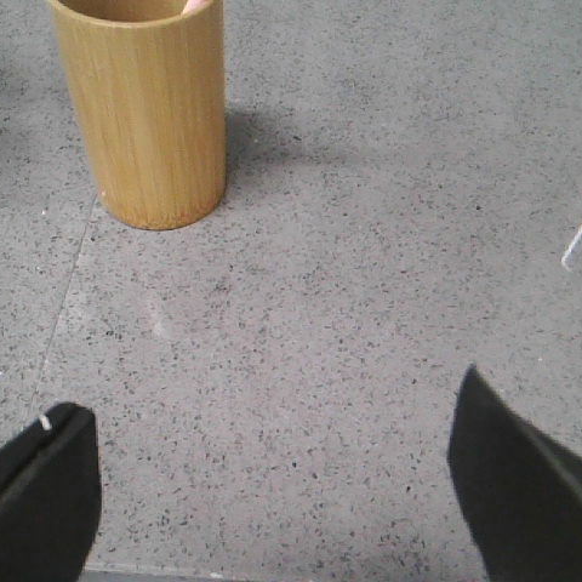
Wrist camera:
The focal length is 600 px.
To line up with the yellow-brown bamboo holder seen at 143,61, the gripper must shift left.
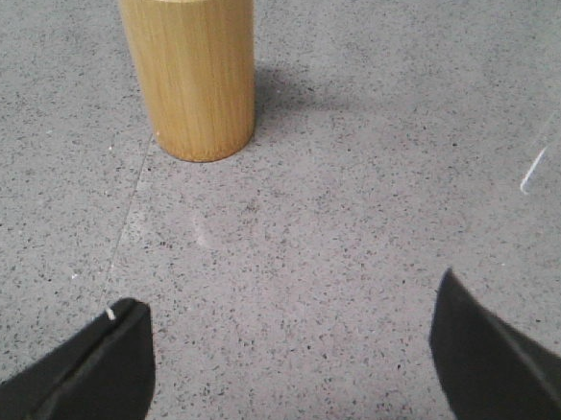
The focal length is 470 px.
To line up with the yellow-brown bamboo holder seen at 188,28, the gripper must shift left.
